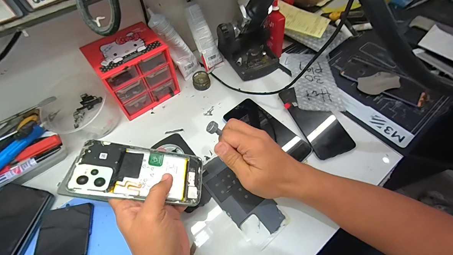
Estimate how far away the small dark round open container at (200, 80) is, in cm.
49.5
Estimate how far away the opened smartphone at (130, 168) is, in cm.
30.2
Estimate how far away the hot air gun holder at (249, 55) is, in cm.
49.3
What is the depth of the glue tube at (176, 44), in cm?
46.6
